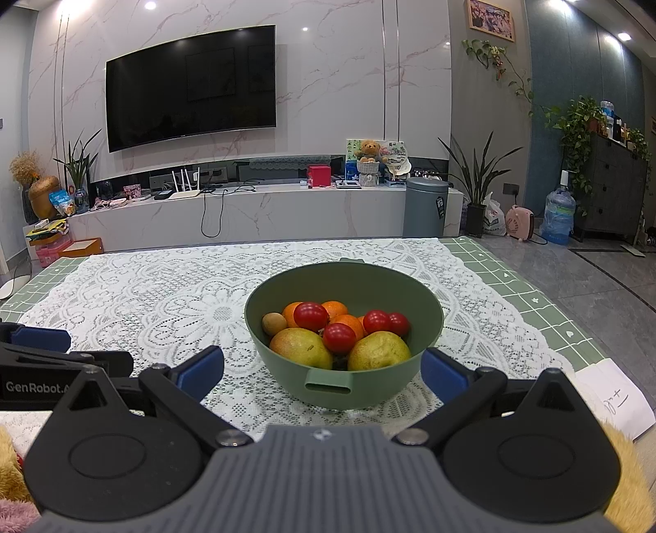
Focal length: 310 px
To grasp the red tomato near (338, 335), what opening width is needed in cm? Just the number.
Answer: 3.2
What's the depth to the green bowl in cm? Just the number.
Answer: 38.3
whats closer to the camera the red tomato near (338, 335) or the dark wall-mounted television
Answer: red tomato
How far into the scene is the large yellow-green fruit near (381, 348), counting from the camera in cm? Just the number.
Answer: 26.8
